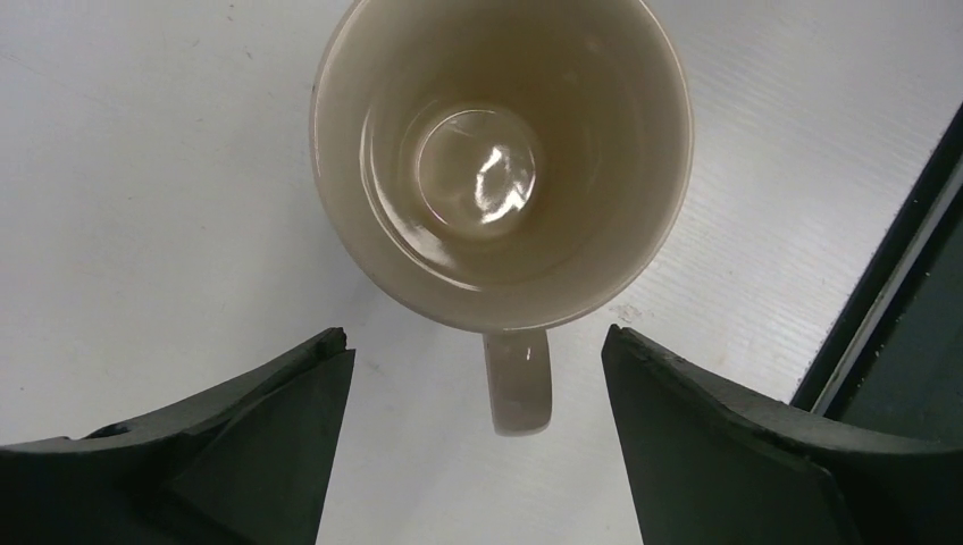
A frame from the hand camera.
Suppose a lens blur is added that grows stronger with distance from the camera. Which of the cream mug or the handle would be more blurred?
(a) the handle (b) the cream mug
b

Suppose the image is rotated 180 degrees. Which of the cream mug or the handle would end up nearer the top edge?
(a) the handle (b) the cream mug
a

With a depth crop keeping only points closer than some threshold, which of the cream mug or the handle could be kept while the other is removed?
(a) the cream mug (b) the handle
b

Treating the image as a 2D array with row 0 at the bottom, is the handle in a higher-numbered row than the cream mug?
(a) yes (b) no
b

